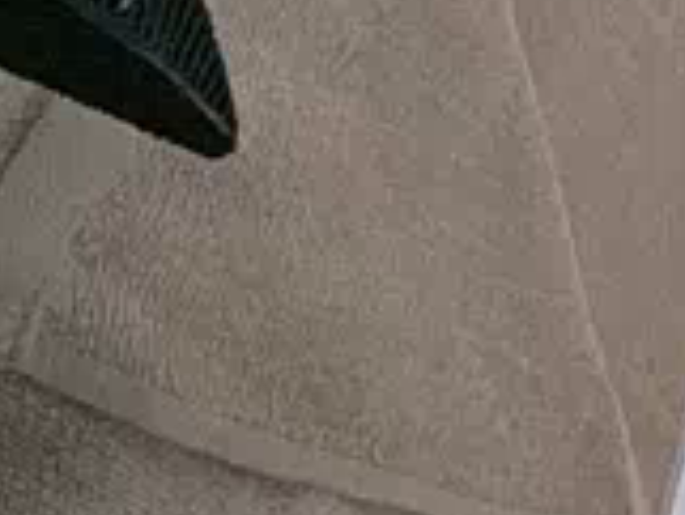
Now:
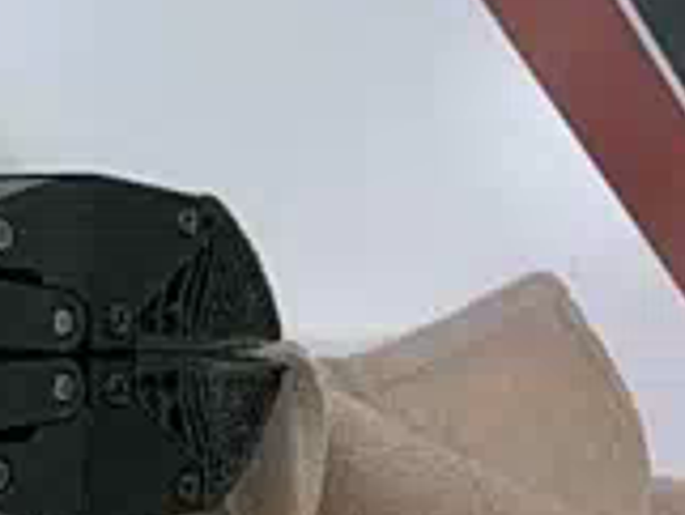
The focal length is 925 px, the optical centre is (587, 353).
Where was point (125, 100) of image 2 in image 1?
out of view
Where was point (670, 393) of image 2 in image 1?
out of view
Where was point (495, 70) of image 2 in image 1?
out of view
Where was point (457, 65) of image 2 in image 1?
out of view
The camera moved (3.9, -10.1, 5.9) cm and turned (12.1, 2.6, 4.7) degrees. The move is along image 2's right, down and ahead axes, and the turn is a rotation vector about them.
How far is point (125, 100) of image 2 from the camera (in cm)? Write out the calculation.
In image 1: out of view, so can't triangulate
Depth: about 29.3 cm
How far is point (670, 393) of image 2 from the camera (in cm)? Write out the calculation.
In image 1: out of view, so can't triangulate
Depth: about 53.6 cm
